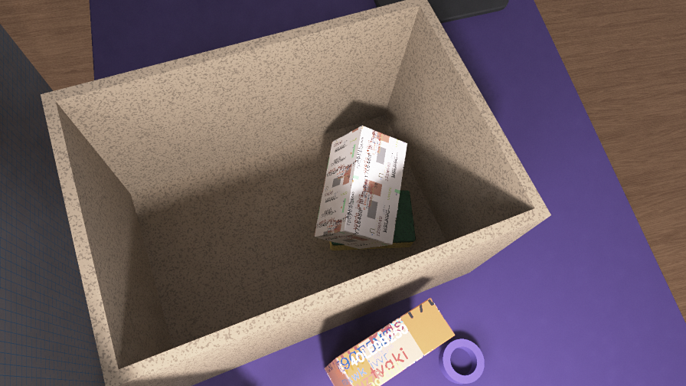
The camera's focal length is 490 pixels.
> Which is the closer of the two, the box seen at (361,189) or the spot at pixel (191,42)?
The box seen at (361,189).
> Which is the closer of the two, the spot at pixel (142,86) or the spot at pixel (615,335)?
The spot at pixel (142,86).
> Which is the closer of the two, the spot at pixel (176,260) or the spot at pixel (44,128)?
The spot at pixel (176,260).
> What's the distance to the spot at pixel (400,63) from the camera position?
Around 23.6 in.
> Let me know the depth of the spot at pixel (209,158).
Around 24.8 in.
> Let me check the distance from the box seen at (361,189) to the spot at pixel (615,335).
Around 14.9 in.
